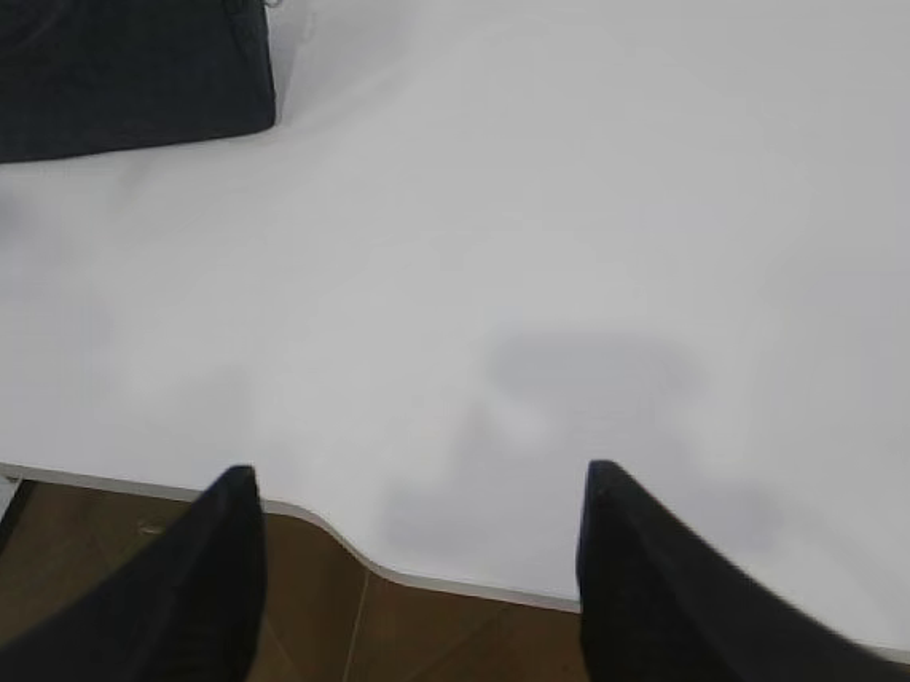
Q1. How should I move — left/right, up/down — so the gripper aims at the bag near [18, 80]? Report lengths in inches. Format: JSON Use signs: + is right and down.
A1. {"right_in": -8.8, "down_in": -1.1}

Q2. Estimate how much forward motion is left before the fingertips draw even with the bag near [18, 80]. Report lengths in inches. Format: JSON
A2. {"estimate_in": 15.2}

